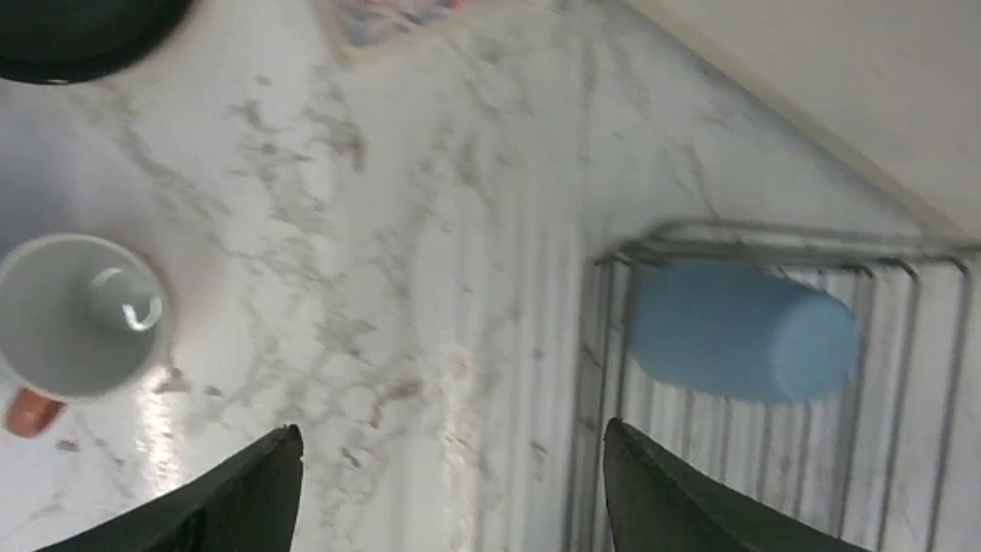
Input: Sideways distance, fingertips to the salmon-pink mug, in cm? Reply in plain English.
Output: 18.1 centimetres left, roughly.
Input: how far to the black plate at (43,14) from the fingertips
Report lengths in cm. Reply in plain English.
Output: Something like 30.2 centimetres.
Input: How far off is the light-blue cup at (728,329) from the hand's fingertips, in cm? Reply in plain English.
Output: Looks like 22.3 centimetres.
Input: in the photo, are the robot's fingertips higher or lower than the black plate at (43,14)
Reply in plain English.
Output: The robot's fingertips are lower in the photo.
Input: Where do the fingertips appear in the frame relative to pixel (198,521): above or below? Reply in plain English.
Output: The fingertips appear above pixel (198,521) in the frame.
